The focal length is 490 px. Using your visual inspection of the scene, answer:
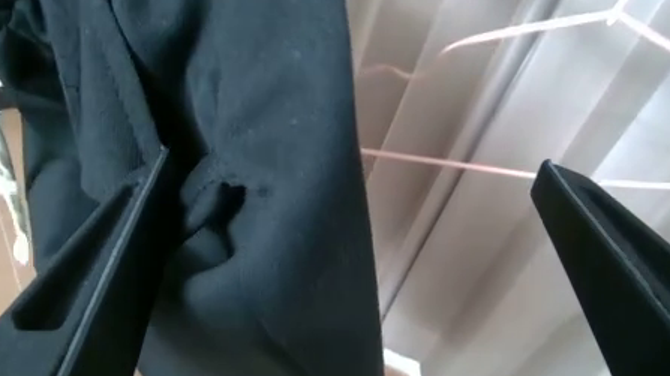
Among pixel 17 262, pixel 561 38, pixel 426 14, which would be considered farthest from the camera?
pixel 17 262

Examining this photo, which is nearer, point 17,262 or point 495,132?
point 495,132

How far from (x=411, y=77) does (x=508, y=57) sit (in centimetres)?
27.9

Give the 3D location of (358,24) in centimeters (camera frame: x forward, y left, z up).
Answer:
(114.7, -5.5, 38.3)

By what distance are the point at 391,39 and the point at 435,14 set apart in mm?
149

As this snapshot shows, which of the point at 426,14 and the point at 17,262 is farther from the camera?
the point at 17,262

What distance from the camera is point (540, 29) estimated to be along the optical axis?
0.763m

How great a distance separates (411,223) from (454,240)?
123 millimetres

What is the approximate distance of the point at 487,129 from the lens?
89.2 cm

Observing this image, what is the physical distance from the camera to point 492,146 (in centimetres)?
90.8

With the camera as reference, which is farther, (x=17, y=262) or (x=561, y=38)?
(x=17, y=262)

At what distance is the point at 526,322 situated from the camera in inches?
40.01

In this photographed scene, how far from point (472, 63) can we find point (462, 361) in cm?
69.9

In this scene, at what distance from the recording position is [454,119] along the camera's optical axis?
3.299 feet

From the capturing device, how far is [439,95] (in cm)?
102.3

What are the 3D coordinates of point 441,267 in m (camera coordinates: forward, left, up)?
(1.137, -0.249, -0.187)

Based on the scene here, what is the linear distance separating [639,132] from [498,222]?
34.7 cm

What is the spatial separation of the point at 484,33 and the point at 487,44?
0.066 ft

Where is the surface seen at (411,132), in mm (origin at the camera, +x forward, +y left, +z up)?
(1108, -172, 125)

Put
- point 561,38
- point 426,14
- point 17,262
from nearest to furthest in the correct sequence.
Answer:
point 561,38 → point 426,14 → point 17,262

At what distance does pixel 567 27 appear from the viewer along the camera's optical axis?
2.463 ft

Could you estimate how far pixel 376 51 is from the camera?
113.8 cm

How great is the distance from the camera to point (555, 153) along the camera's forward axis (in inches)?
34.16
